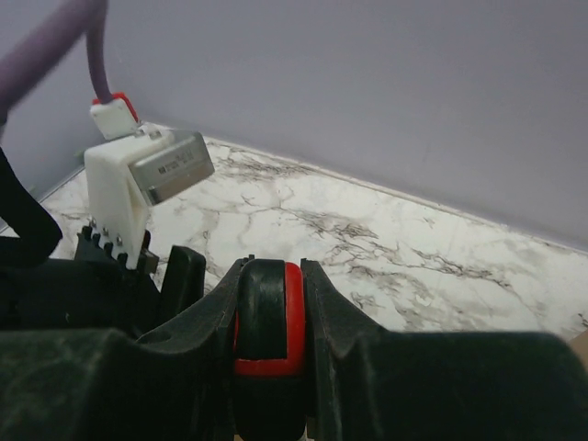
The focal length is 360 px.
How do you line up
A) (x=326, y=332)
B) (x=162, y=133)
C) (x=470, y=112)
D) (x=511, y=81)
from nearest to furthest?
(x=326, y=332)
(x=162, y=133)
(x=511, y=81)
(x=470, y=112)

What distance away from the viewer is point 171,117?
1.967 ft

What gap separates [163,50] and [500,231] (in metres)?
0.500

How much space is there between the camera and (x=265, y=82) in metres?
0.455

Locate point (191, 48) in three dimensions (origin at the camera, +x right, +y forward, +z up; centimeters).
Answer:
(-13.9, 47.3, 23.1)

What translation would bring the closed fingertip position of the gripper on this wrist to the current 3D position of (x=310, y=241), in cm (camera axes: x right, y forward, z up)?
(2.2, 27.1, -0.2)

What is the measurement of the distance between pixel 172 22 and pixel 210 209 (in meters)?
0.247

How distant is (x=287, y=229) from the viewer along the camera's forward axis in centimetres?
43.5

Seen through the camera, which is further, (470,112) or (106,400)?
(470,112)

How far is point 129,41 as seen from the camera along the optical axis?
0.522 metres

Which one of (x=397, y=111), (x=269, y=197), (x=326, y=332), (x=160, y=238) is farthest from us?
(x=269, y=197)

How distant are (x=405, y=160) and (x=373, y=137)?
4.8 centimetres

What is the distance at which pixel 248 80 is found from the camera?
46.7cm

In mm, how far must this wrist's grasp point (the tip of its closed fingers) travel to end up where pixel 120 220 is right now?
92

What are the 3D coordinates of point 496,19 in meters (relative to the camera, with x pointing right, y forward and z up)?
(0.165, 0.294, 0.168)

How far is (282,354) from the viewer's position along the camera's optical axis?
88 mm

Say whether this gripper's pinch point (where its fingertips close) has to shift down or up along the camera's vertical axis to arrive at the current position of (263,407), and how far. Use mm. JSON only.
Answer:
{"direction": "down", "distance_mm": 24}

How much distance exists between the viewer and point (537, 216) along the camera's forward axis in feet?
1.307

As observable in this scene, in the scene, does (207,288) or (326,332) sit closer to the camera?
(326,332)

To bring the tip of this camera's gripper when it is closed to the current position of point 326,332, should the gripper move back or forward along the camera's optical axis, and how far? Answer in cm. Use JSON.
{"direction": "back", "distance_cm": 7.2}

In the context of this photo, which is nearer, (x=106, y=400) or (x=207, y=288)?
(x=106, y=400)

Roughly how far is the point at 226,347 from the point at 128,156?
12.0 cm

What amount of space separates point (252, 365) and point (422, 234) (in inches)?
14.37

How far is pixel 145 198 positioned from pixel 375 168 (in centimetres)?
34.8

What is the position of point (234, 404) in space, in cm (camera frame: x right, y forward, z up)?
(-1.5, 8.6, -4.4)

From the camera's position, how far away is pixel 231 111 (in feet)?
1.722

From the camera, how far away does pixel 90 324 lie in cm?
17.1
